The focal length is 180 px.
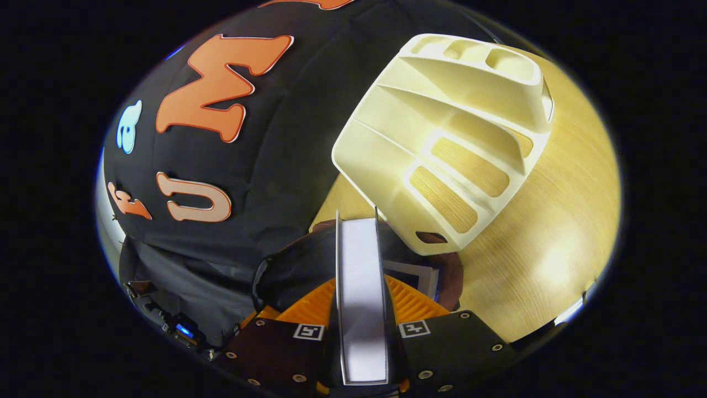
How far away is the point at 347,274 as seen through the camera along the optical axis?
0.11 metres

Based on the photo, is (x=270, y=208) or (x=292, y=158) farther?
(x=270, y=208)

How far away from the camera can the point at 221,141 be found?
0.37 meters

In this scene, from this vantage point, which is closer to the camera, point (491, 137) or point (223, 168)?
point (491, 137)

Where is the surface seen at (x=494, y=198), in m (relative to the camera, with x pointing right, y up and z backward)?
(0.226, 0.009, -0.219)

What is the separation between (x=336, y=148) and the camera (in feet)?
1.03

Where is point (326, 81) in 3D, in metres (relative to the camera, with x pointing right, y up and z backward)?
(-0.080, 0.389, -0.380)

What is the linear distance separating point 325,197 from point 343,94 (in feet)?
1.55

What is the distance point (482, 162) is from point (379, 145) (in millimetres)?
202

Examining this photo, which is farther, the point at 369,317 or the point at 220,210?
the point at 220,210

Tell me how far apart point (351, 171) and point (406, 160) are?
0.14 m

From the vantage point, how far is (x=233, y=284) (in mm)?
629

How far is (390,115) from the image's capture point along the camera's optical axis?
0.29m

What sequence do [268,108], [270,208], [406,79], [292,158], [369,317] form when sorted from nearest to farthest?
[369,317], [406,79], [268,108], [292,158], [270,208]

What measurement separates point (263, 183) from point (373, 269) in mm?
563

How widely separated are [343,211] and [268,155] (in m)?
0.33

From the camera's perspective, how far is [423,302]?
0.09 m

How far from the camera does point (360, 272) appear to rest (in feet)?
0.36

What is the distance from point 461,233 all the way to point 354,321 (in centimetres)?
25.6

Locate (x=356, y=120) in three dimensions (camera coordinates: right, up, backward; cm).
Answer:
(0.4, 17.2, -29.0)

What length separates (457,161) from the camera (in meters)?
0.28

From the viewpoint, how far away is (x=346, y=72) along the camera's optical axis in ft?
1.24

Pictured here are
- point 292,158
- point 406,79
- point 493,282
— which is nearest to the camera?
point 493,282
